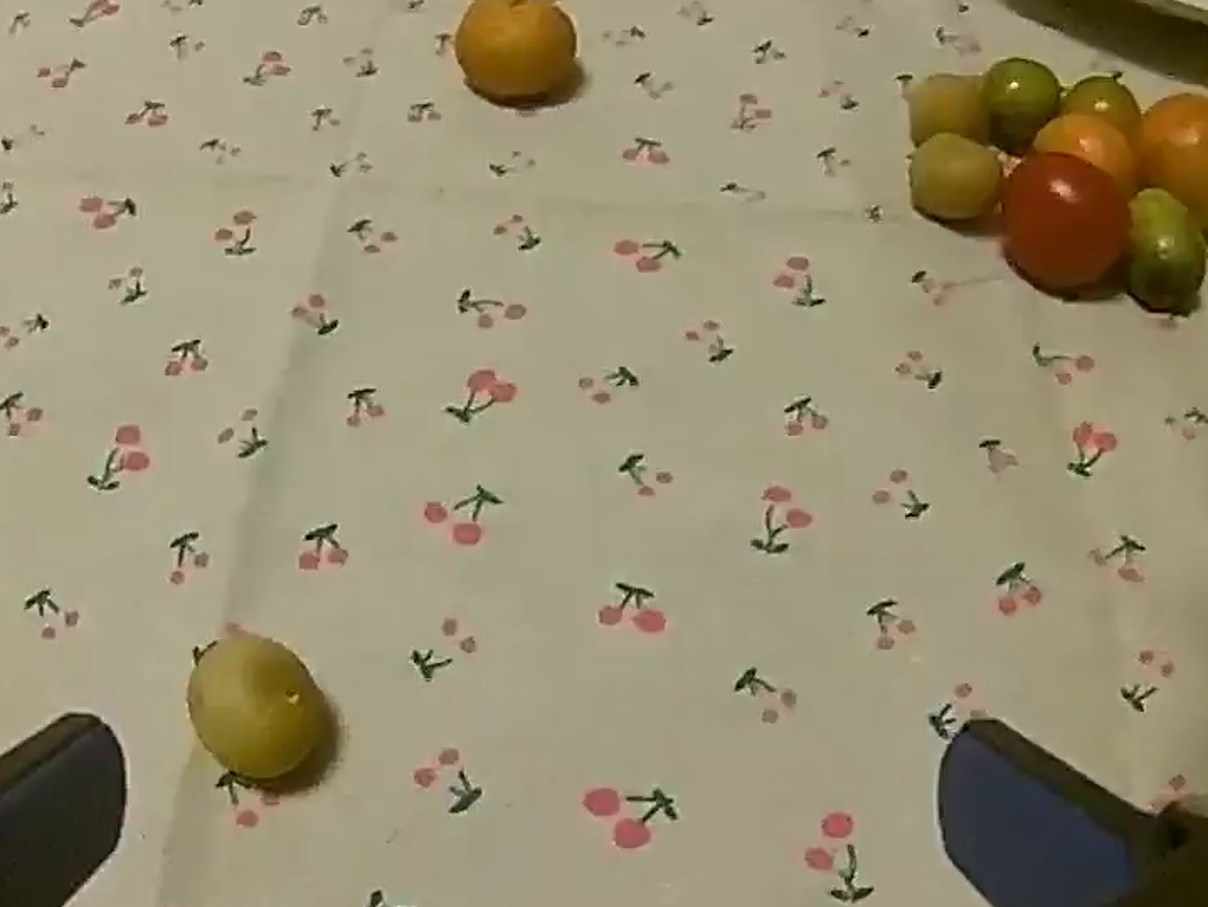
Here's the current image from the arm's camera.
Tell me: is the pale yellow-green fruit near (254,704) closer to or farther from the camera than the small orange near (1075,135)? closer
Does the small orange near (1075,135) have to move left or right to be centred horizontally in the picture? left
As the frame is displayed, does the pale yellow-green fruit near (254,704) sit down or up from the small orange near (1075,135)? down
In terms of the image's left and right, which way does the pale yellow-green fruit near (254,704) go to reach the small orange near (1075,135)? right
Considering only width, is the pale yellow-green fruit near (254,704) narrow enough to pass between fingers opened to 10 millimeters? nope
